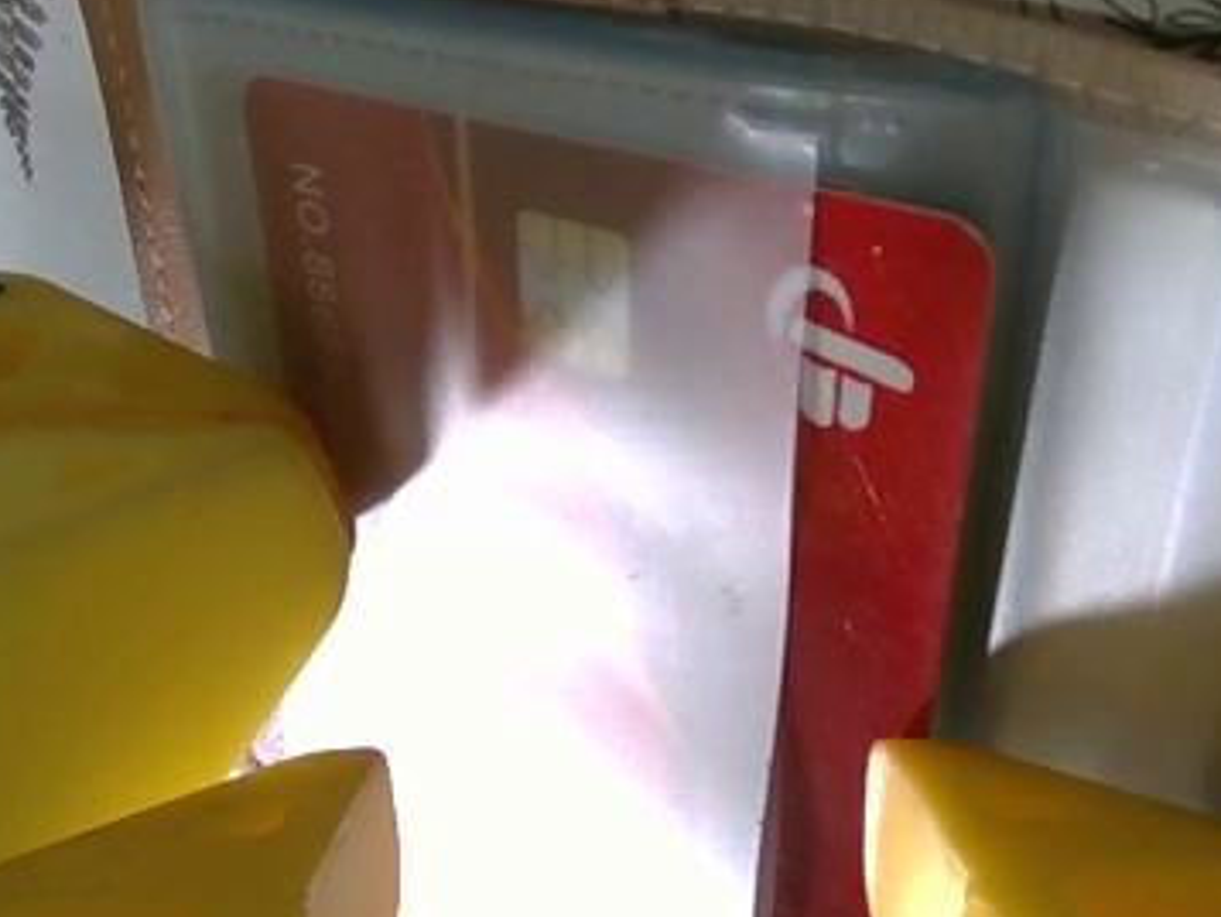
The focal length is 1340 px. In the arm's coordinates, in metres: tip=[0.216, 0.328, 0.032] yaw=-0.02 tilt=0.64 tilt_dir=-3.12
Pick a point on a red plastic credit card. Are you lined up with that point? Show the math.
Red plastic credit card: at (887, 473)
Spot straight below the gripper: (756, 680)
Error right in the image ~ 0.011 m
Error up in the image ~ 0.023 m
Image right, in the arm's axes = (cos(yaw), sin(yaw)) = (cos(-0.02), sin(-0.02)) = (1.000, -0.020)
Image up, in the arm's axes = (-sin(yaw), cos(yaw)) = (0.020, 1.000)
Move = error right * image right + error up * image up = 0.011 * (1.000, -0.020) + 0.023 * (0.020, 1.000) = (0.011, 0.023) m
Goal = tip + move = (0.216, 0.328) + (0.011, 0.023) = (0.227, 0.351) m
Distance to move = sqrt(0.011**2 + 0.023**2) = 0.025 m
Lined up (within 0.02 m)? 0.025 >= 0.02, so no
